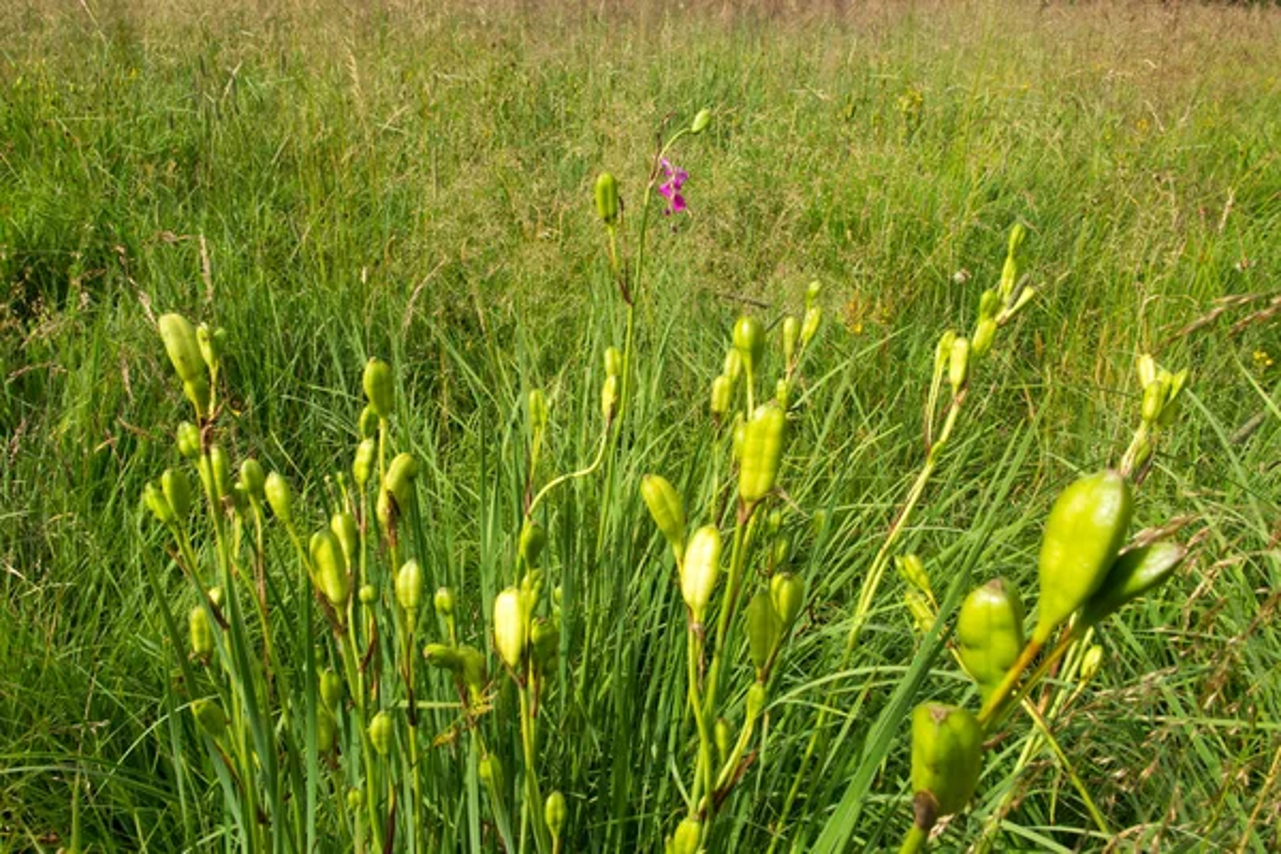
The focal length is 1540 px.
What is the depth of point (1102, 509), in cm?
28.0
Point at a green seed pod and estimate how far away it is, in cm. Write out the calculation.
Pixel: (1081, 545)
Opposite edges: (1038, 641), (1113, 472)
Size in pixels = √((1113 − 1038)² + (641 − 472)²) = 185 px
True size ≈ 3.4 cm
Depth = focal length × true size ÷ size in pixels = 1540 × 3.4 ÷ 185 = 28.3 cm
